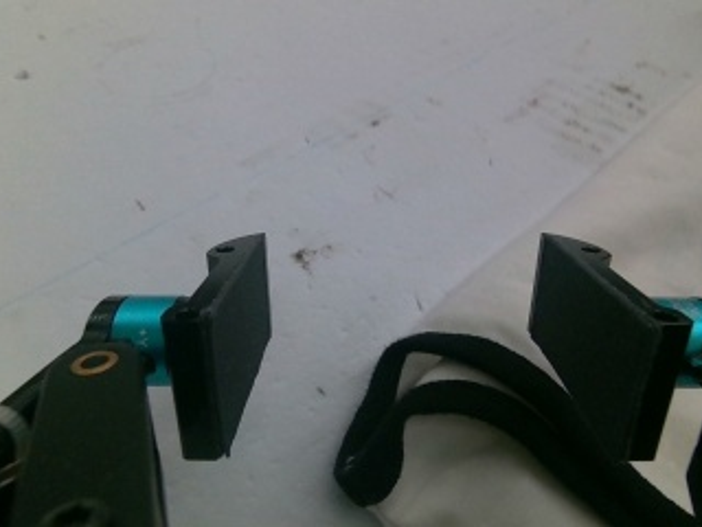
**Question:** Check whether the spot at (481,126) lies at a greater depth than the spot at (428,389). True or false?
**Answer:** true

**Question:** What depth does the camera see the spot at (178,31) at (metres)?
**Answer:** 0.233

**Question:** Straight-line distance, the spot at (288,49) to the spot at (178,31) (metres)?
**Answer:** 0.056

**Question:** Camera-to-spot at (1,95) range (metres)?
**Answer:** 0.193

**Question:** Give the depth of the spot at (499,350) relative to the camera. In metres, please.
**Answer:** 0.106

